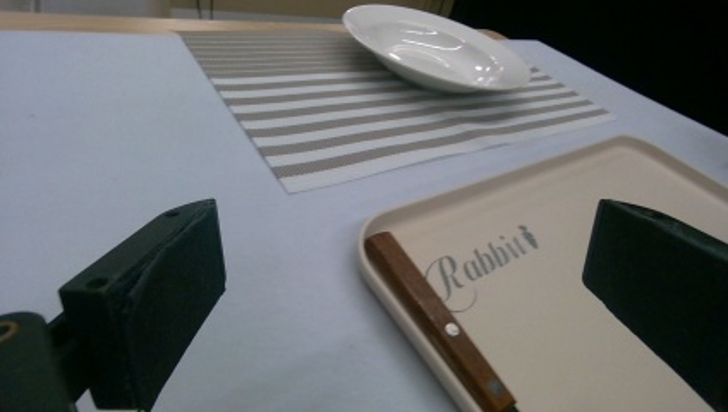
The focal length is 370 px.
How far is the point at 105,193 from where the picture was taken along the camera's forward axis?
0.643 ft

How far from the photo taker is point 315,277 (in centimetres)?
18.6

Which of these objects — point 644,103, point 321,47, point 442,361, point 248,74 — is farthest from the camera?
point 644,103

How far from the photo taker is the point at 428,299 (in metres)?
0.174

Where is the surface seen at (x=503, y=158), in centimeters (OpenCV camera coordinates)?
(12.1, -4.1, 32.3)

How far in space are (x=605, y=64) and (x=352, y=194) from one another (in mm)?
940

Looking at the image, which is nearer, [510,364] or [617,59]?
[510,364]

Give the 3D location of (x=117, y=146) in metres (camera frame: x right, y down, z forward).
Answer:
(-0.148, -0.036, 0.223)

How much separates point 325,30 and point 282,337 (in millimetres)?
410

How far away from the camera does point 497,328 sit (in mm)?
186

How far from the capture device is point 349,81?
1.189ft

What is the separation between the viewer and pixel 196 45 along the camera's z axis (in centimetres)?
34.7

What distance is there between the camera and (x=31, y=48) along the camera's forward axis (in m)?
0.280

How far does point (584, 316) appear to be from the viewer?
20.5 centimetres

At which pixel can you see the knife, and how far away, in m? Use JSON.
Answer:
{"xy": [438, 320], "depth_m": 0.167}

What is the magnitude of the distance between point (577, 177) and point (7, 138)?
40.1 centimetres

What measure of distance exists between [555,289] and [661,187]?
0.720 ft

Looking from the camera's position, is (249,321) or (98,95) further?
(98,95)
